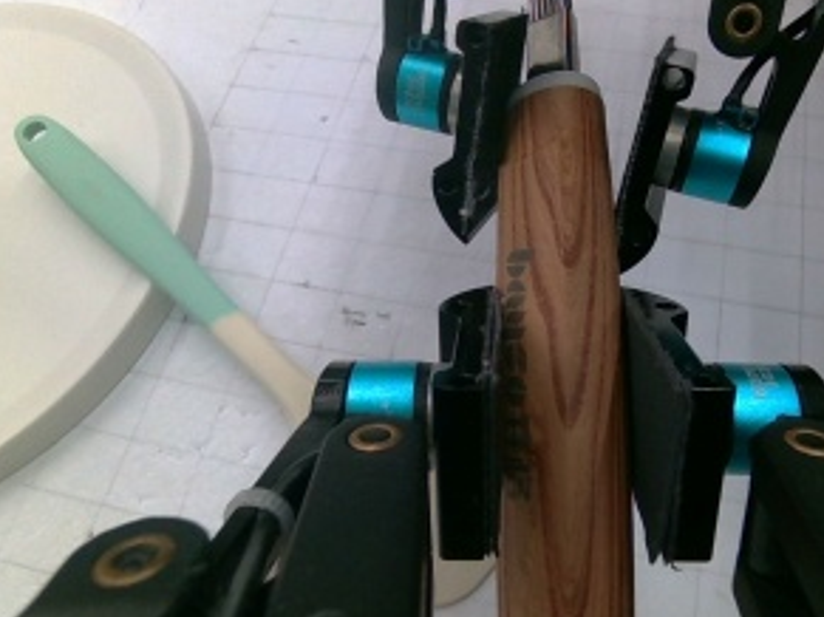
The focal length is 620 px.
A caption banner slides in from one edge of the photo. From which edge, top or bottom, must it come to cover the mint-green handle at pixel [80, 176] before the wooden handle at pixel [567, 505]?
top
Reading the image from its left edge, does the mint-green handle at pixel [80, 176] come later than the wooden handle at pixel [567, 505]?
no
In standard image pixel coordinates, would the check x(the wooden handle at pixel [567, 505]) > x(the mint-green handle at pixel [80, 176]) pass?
yes
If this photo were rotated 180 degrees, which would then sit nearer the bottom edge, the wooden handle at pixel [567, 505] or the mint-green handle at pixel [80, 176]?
the mint-green handle
